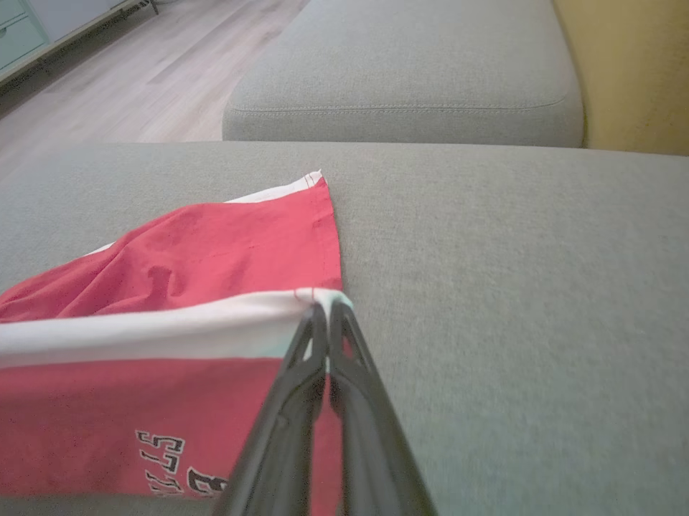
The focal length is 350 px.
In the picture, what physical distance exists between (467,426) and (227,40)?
2.280 m

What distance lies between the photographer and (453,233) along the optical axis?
0.271m

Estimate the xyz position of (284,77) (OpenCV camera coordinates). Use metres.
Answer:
(-0.098, -0.293, 0.588)

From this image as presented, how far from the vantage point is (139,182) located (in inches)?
15.45

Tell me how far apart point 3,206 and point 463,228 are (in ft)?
1.774

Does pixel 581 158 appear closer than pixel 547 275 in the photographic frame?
No

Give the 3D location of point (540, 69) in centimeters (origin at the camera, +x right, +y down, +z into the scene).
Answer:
(27.2, -26.1, 51.9)

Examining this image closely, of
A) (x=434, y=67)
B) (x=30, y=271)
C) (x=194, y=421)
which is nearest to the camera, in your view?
(x=194, y=421)

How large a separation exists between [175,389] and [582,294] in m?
0.236

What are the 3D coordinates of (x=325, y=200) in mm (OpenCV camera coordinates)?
(-16, -48, 301)

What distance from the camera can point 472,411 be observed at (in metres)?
0.186

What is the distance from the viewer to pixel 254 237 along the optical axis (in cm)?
28.8

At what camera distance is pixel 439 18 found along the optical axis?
633mm

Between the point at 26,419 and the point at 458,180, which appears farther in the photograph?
the point at 458,180

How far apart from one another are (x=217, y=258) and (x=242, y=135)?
38.5 cm

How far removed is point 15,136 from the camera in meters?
1.530

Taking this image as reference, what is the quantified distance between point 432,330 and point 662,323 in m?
0.132

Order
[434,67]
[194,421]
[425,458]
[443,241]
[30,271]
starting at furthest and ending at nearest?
[434,67]
[30,271]
[443,241]
[425,458]
[194,421]

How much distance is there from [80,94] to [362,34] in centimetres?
180.6

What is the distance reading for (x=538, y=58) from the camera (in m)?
0.536

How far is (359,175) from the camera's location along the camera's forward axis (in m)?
0.344

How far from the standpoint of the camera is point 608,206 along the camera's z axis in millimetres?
279
